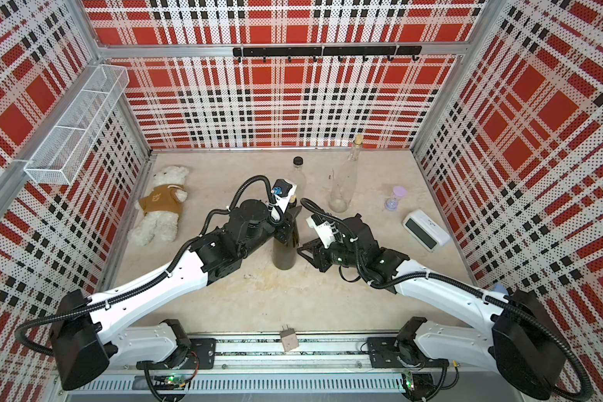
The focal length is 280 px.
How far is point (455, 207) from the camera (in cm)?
102.7
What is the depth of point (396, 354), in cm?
74.1
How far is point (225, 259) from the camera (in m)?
0.520
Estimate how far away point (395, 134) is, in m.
1.221
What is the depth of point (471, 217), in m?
0.939
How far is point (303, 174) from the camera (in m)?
0.889
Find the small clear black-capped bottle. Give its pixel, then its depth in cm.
(298, 161), 84.3 cm
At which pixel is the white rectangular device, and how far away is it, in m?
(416, 223), 0.931 m
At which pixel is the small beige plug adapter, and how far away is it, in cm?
(289, 340), 75.0 cm
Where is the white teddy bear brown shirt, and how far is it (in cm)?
(160, 207), 98.1 cm
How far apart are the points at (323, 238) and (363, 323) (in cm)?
29.3
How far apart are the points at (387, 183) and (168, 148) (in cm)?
95.2
